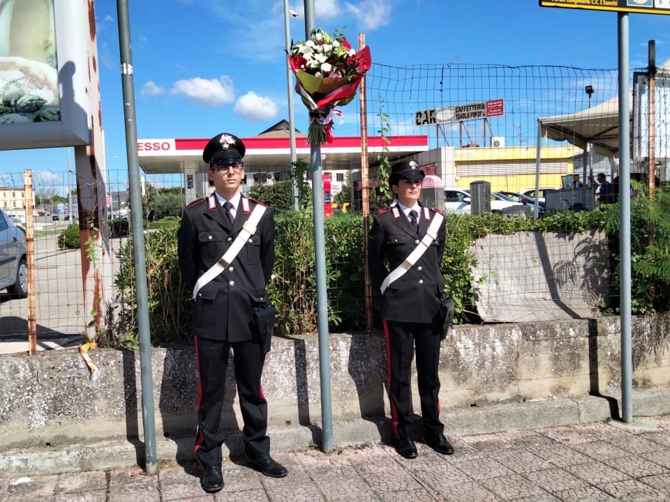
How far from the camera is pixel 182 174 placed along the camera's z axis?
4.31 metres

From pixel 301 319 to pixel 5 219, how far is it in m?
4.51

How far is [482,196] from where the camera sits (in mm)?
6807

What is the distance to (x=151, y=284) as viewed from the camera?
4.41 m

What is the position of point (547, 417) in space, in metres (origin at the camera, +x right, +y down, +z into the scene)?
(1.77, 1.39, 4.97)

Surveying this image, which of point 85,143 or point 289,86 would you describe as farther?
point 289,86

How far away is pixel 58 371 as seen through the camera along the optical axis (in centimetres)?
412

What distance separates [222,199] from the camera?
392cm

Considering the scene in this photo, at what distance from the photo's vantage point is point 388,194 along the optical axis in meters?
4.83

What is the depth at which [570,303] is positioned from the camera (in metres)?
5.64

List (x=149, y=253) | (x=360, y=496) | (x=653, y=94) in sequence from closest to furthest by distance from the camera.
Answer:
(x=360, y=496), (x=149, y=253), (x=653, y=94)

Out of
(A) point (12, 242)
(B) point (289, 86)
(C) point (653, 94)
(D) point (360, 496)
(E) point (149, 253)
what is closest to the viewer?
(D) point (360, 496)

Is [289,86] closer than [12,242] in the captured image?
No

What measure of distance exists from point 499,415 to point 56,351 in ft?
11.6

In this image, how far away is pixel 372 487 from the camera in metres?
3.82

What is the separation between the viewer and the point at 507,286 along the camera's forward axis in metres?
5.48

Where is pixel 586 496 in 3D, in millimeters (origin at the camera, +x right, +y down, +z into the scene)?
(1563, 1528, 3727)

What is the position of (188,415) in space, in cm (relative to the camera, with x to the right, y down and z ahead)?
(-111, 125, 433)

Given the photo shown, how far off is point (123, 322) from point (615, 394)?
170 inches

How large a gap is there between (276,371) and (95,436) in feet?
4.65

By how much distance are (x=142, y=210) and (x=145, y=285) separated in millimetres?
548

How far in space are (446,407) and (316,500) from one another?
168 cm

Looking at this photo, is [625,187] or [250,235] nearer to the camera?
[250,235]
